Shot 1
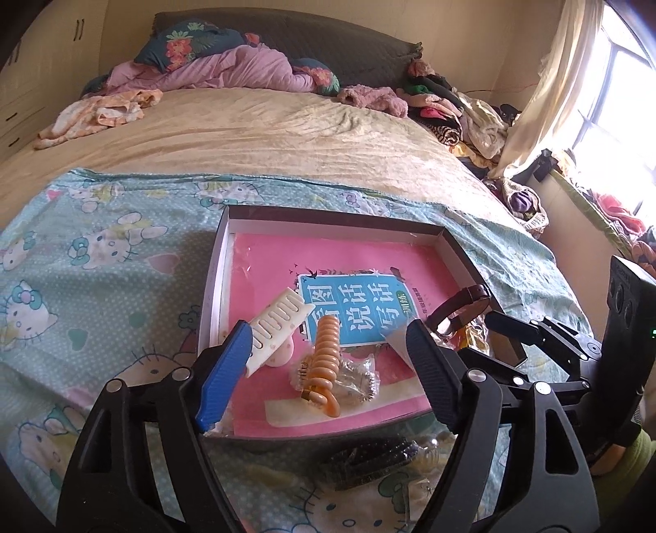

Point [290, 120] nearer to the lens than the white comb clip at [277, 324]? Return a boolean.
False

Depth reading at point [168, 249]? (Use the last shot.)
22.8 cm

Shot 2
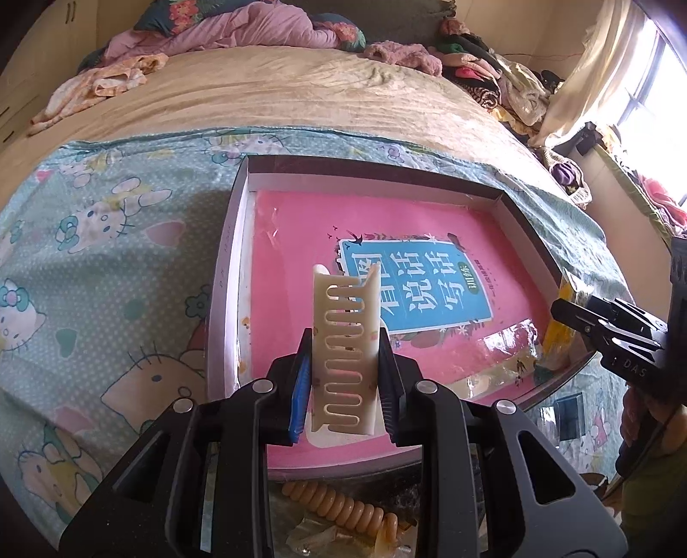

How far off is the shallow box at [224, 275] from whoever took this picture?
13.8 cm

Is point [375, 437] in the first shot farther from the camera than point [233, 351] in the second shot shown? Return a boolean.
True

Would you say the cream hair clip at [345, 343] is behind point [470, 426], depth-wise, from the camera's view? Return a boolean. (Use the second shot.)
True

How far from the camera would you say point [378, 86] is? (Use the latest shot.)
57.4 cm

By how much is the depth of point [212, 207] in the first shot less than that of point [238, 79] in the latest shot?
15.7 cm

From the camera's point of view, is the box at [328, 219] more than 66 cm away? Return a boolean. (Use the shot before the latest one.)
False

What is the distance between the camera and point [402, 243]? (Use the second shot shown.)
22.4 cm

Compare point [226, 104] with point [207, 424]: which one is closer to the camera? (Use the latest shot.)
Point [207, 424]

